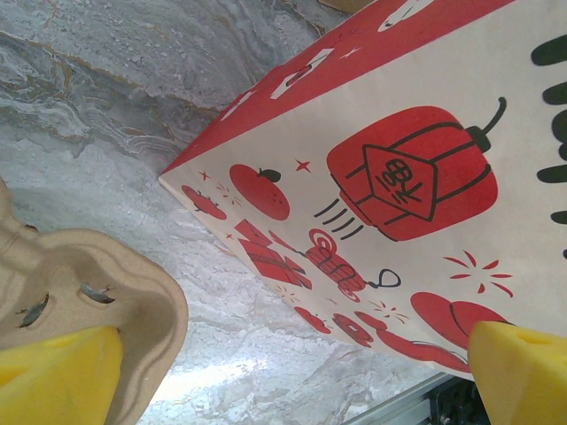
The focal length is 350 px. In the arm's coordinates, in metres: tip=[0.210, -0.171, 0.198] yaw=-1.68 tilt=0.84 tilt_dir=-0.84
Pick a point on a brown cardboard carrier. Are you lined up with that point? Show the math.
Brown cardboard carrier: at (75, 278)
Where the gripper would land if lowered vertically: (149, 299)
Error right in the image ≈ -0.037 m
Error up in the image ≈ 0.012 m
Image right, in the arm's axes = (cos(yaw), sin(yaw)) = (cos(-1.68), sin(-1.68)) = (-0.109, -0.994)
Image up, in the arm's axes = (-sin(yaw), cos(yaw)) = (0.994, -0.109)
Move = error right × image right + error up × image up = -0.037 × (-0.109, -0.994) + 0.012 × (0.994, -0.109) = (0.016, 0.035) m
Target = tip + move = (0.210, -0.171) + (0.016, 0.035) = (0.226, -0.136) m
Distance to move = √(0.016² + 0.035²) = 0.038 m
Lined up (within 0.02 m)? 0.038 ≥ 0.02, so no
